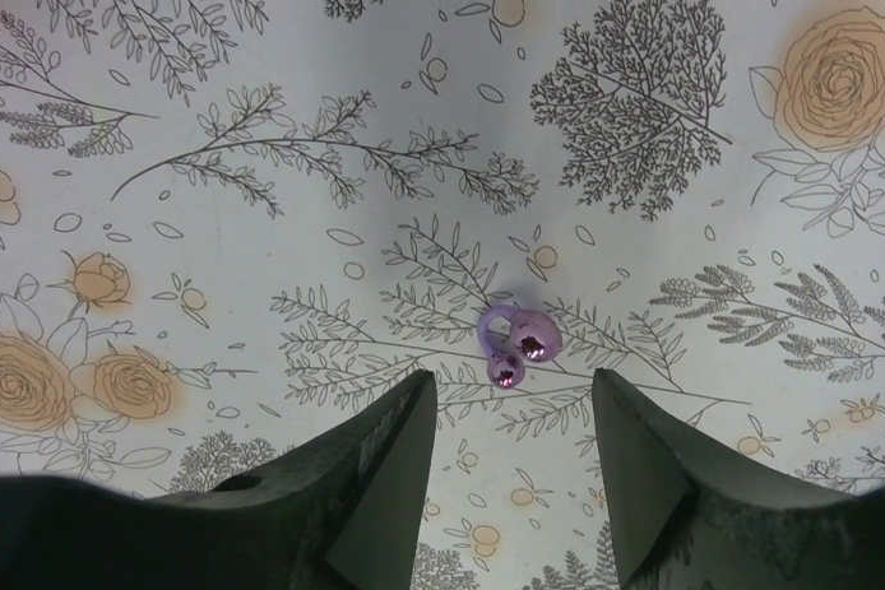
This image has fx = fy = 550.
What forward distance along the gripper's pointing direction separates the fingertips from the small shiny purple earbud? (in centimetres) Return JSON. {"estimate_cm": 2.8}
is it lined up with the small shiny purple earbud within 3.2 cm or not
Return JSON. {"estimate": true}
